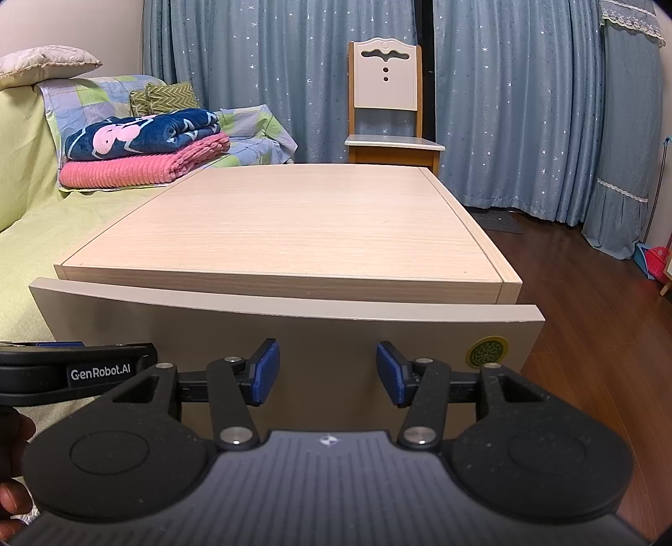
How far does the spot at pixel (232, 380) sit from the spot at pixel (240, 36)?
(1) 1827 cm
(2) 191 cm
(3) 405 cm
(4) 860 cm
(2)
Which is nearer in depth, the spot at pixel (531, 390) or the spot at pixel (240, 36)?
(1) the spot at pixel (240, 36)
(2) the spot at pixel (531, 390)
(2)
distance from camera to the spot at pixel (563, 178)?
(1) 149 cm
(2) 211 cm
(1)
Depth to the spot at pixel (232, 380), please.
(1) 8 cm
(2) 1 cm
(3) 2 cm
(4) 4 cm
(1)
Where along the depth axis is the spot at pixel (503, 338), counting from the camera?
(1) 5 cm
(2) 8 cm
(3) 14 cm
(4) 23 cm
(3)
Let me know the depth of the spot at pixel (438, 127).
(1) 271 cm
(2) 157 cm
(2)
